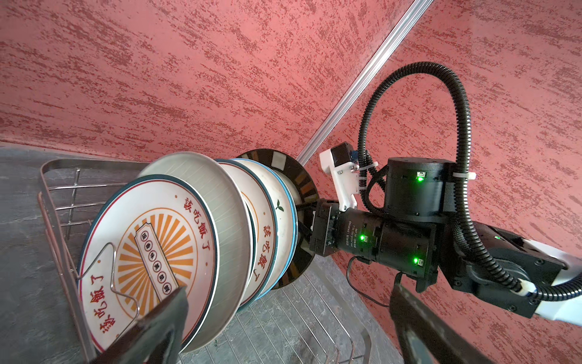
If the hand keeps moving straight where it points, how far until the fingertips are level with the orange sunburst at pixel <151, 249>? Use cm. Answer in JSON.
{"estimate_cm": 11}
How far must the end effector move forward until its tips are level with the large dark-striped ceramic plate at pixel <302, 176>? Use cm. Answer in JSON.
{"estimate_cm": 25}
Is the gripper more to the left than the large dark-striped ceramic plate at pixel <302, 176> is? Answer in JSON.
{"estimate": true}
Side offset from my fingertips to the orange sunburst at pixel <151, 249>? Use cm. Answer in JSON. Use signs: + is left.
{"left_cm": 15}
